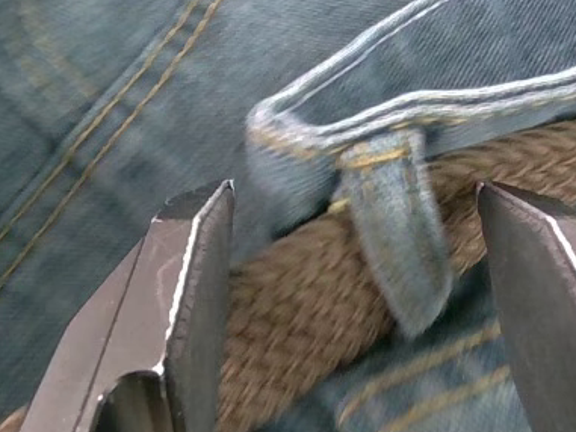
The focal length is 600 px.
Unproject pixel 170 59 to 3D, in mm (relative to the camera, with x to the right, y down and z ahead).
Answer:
(-26, -35, 130)

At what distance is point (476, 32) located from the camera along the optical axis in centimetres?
12.2

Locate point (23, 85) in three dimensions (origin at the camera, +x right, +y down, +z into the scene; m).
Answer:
(-0.056, -0.028, 0.126)

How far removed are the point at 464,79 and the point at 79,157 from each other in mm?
81

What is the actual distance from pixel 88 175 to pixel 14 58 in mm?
31

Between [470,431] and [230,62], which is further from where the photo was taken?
[230,62]

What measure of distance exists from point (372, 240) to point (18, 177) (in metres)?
0.073

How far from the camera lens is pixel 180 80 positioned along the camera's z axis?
12.9 centimetres

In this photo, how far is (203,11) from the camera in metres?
0.134

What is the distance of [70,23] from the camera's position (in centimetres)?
13.1

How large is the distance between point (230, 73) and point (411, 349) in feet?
0.224

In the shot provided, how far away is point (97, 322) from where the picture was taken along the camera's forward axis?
0.069 metres

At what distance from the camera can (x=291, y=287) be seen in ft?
0.335

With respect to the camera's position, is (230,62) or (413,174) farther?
(230,62)

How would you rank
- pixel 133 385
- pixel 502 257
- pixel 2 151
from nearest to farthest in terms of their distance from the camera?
pixel 133 385 → pixel 502 257 → pixel 2 151

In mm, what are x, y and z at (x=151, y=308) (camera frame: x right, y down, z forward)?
(-15, 10, 69)

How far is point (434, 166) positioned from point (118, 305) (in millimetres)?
66

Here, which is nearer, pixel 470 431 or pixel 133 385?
pixel 133 385

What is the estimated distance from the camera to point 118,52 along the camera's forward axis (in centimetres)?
13.0

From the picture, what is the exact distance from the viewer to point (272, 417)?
0.343 feet

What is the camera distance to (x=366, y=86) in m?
0.116

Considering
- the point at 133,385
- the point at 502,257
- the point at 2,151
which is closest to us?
the point at 133,385

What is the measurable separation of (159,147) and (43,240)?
2.9 cm
